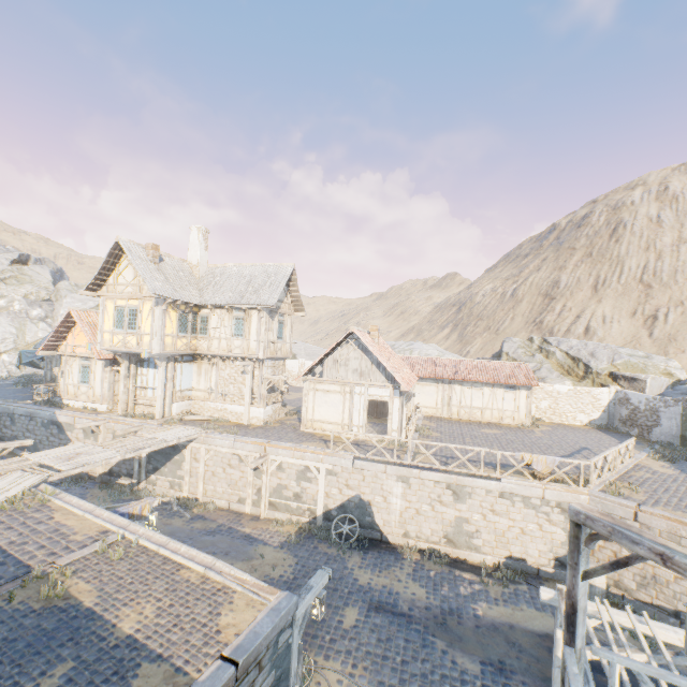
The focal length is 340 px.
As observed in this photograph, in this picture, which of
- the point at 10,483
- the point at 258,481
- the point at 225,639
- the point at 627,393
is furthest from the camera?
the point at 627,393

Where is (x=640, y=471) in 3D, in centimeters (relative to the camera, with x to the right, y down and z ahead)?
(1375, 594, 1591)

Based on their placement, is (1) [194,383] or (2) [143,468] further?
(1) [194,383]

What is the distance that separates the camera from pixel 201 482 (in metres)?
17.2

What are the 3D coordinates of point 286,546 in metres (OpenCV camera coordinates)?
(-2.33, 8.26, 13.95)

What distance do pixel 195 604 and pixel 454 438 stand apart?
54.1 ft

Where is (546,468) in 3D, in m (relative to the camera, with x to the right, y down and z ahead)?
(7.88, 4.85, 13.31)

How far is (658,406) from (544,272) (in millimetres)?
54105

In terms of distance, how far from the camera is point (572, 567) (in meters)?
4.64

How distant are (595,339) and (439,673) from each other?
168 feet

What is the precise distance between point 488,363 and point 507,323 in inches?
1547

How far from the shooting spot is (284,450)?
16031 mm

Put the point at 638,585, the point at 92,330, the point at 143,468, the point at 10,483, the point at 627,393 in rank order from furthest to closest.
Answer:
the point at 627,393, the point at 92,330, the point at 143,468, the point at 638,585, the point at 10,483

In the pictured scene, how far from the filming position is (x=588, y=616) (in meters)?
7.34

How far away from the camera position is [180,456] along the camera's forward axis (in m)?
17.7

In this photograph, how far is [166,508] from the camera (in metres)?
16.5

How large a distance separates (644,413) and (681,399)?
9.29 feet

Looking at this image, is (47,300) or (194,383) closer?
(194,383)

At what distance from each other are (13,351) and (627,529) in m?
57.8

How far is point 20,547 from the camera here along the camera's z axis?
7.74 m

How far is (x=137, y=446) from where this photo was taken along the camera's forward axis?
14.5 meters

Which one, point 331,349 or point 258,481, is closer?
point 258,481

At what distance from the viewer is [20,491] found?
10070 mm
